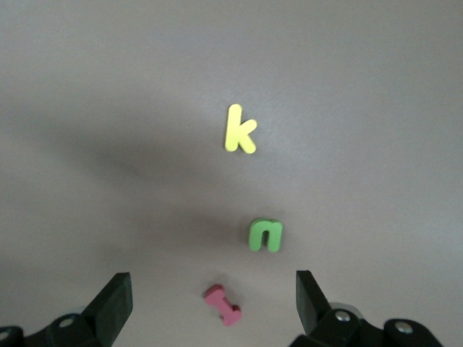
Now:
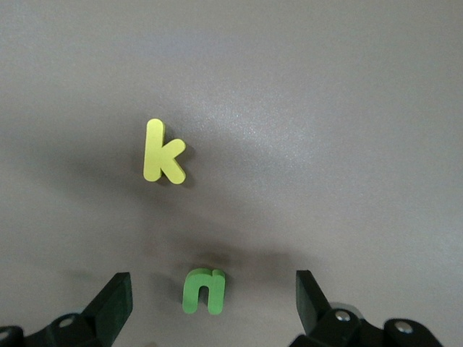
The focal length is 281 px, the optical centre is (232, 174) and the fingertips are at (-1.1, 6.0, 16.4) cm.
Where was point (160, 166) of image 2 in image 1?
[237, 140]
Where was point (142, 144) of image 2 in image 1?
[225, 123]
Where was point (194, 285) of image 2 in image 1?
[259, 229]
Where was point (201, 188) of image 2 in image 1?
[266, 158]
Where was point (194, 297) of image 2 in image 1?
[259, 238]
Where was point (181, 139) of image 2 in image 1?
[254, 120]
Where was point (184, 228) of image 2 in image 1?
[251, 188]
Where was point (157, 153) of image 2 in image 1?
[236, 130]
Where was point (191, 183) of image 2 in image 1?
[259, 153]
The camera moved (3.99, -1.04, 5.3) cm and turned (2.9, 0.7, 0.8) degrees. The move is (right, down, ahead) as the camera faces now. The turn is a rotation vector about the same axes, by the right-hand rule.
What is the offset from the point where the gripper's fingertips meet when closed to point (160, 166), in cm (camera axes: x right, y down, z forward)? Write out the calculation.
Same point in image 1: (237, 140)
Lens distortion: small
Corrected for the turn = (237, 140) rotated by (-2.9, -0.7, -0.8) degrees = (233, 154)
Disparity in x = 233 - 160 = 73 px
Pixels from centre = 233 - 232 = 1 px
Depth = (focal length · move right - pixels from centre · move ahead) / disparity = (281 · 3.99 - 1 · 5.3) / 73 = (1121.19 - 5.3) / 73 = 1115.89 / 73 = 15.3 cm
Right of the camera = (x - centre x) · depth / focal length = (160 - 232) · 15.3 / 281 = -3.9 cm
Down from the camera = (y - centre y) · depth / focal length = (166 - 174) · 15.3 / 281 = -0.4 cm
From the fingertips = (right, down, depth) - fingertips = (-3.9, -0.4, 15.3) - (-1.1, 6.0, 16.4) = (-2.8, -6.4, -1.1) cm
Is that point where the fingertips would close? no
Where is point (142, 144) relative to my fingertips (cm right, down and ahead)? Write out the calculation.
Same point in image 1: (225, 123)
Lens distortion: small
Corrected for the turn = (225, 123) rotated by (-2.9, -0.7, -0.8) degrees = (221, 138)
Disparity in x = 221 - 142 = 79 px
Pixels from centre = 221 - 232 = -11 px
Depth = (focal length · move right - pixels from centre · move ahead) / disparity = (281 · 3.99 - (-11) · 5.3) / 79 = (1121.19 - (-58.3)) / 79 = 1179.49 / 79 = 14.9 cm
Right of the camera = (x - centre x) · depth / focal length = (142 - 232) · 14.9 / 281 = -4.8 cm
Down from the camera = (y - centre y) · depth / focal length = (144 - 174) · 14.9 / 281 = -1.6 cm
From the fingertips = (right, down, depth) - fingertips = (-4.8, -1.6, 14.9) - (-1.1, 6.0, 16.4) = (-3.7, -7.6, -1.5) cm
Is that point where the fingertips would close? no
